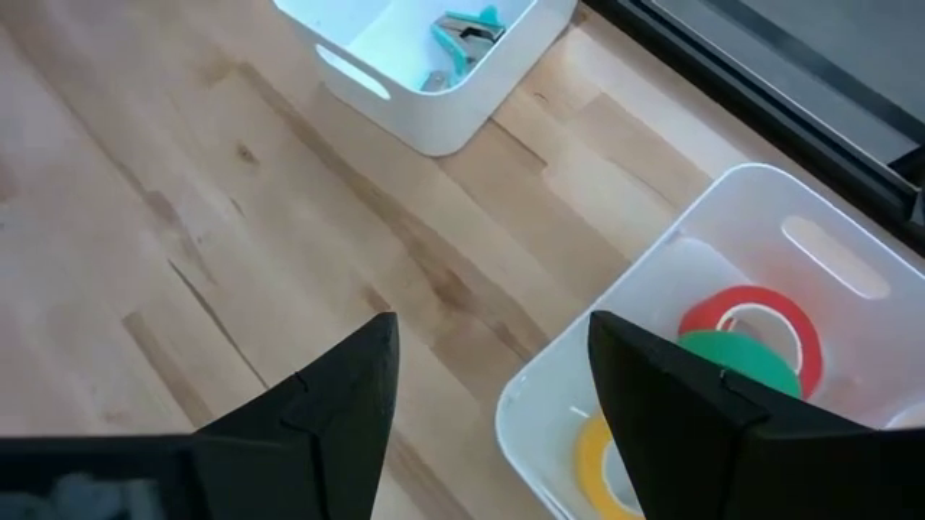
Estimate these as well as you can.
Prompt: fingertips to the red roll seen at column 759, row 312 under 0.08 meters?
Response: No

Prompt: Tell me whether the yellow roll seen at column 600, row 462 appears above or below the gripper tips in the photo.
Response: The yellow roll seen at column 600, row 462 appears below the gripper tips in the photo.

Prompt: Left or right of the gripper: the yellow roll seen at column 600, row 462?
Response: The yellow roll seen at column 600, row 462? right.

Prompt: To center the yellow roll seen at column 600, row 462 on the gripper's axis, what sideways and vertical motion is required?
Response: It's 6.2 centimeters to the right and 12.8 centimeters down in the gripper's frame.

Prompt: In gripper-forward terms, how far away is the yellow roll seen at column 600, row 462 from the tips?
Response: Close to 9.4 centimeters.

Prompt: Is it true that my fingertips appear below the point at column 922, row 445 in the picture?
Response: No.

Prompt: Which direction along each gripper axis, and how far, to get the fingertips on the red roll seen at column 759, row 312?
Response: The hand-frame displacement from the fingertips to the red roll seen at column 759, row 312 is 14.2 centimeters to the right, 5.3 centimeters down and 11.8 centimeters forward.

